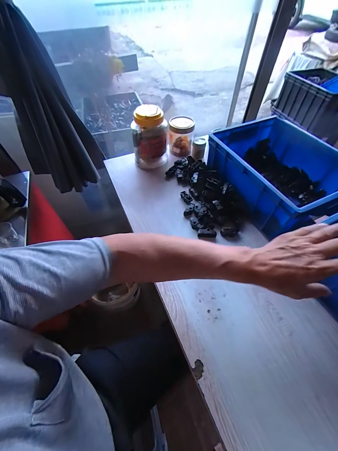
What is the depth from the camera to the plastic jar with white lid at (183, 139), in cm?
67.0
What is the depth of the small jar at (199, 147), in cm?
65.1
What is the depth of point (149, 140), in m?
0.56
